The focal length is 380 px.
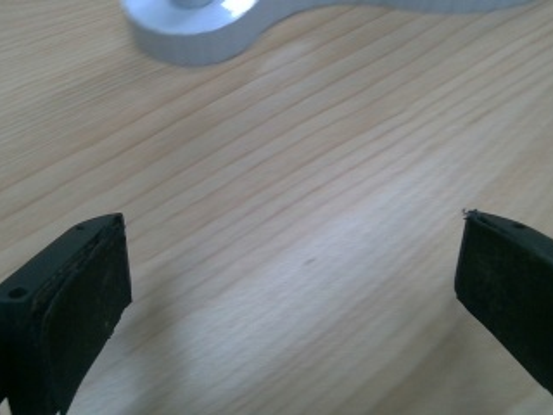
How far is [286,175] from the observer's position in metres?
0.130

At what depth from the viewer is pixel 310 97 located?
0.480 feet

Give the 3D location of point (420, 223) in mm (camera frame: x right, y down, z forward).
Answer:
(46, 5, 123)

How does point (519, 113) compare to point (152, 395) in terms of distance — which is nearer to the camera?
point (152, 395)

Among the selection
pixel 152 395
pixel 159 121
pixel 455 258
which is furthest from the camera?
pixel 159 121

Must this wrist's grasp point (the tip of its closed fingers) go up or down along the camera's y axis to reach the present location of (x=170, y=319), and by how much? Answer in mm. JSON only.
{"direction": "down", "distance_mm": 24}

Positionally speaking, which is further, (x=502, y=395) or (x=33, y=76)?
(x=33, y=76)

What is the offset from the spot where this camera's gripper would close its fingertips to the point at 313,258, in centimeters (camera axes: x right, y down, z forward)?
(0.9, 0.8, 0.2)

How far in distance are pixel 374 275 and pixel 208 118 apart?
0.266 ft

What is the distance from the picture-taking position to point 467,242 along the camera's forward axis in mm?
89

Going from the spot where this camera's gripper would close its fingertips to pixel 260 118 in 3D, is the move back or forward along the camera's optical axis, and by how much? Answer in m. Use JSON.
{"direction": "forward", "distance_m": 0.027}

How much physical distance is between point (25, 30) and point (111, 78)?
55 mm

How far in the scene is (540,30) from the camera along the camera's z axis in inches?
6.64

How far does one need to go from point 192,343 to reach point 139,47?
0.409ft

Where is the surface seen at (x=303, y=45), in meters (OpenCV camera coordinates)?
(0.011, -0.069, 0.160)

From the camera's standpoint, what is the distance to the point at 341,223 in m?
0.122

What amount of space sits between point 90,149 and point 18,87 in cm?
4.9

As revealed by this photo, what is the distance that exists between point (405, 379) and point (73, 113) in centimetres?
14.4

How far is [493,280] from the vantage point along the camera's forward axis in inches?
3.26

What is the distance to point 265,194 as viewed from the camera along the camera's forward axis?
0.126 meters

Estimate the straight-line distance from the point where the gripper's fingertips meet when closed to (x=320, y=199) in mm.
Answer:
20

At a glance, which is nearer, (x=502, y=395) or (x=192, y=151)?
(x=502, y=395)

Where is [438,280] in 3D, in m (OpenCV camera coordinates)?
(0.048, 0.022, 0.114)

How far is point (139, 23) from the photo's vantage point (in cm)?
14.6

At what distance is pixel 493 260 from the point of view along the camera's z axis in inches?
3.24

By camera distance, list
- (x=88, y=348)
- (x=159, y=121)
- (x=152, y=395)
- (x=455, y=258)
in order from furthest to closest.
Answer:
1. (x=159, y=121)
2. (x=455, y=258)
3. (x=152, y=395)
4. (x=88, y=348)

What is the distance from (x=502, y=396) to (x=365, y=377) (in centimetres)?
3.5
